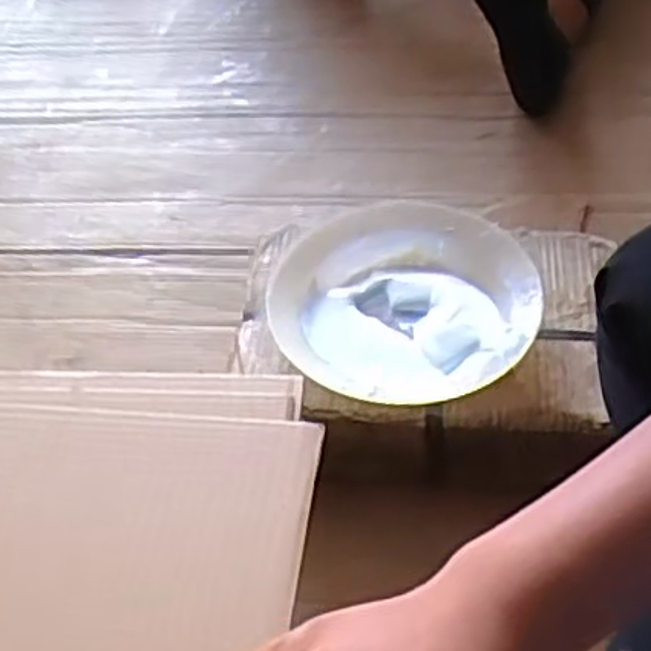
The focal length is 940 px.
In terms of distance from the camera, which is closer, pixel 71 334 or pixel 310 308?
pixel 310 308

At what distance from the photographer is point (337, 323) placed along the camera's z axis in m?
0.770

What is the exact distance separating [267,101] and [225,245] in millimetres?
234

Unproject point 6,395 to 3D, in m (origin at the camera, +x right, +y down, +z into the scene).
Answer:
(-0.191, 0.042, 0.577)

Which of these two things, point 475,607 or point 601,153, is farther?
point 601,153

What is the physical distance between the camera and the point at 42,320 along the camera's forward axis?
916mm

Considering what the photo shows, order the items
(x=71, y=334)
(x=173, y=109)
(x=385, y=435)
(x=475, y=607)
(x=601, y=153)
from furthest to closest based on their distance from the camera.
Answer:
(x=173, y=109), (x=601, y=153), (x=71, y=334), (x=385, y=435), (x=475, y=607)

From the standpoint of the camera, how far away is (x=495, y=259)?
780 mm

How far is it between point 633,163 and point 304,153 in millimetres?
356

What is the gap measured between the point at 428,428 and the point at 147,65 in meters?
0.680

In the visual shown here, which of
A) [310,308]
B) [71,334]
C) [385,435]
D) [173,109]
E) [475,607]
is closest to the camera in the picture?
[475,607]

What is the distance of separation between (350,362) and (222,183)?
0.369m

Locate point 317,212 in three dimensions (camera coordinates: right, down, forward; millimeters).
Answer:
(-7, -119, 981)

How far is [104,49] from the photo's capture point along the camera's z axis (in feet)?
3.899

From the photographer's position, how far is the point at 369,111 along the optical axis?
3.502 ft

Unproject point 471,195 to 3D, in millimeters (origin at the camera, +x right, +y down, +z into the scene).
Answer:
(152, -136, 975)

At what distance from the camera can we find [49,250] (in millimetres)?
975

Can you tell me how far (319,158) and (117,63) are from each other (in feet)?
1.072

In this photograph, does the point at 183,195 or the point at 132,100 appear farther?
the point at 132,100

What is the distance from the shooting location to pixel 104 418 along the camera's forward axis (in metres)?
0.553

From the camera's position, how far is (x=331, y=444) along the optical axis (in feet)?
2.302

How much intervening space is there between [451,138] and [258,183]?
220mm

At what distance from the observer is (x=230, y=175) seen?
102.7cm
